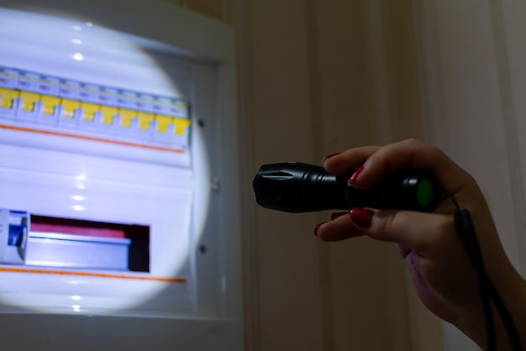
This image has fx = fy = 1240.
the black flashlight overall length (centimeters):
12
